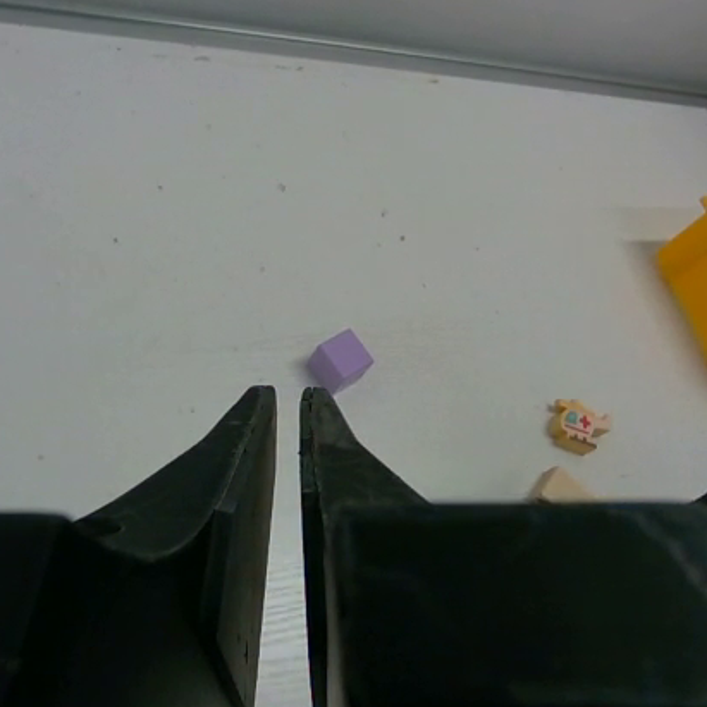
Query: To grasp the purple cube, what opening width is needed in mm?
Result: approximately 36 mm
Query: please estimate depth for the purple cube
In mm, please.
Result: approximately 430 mm
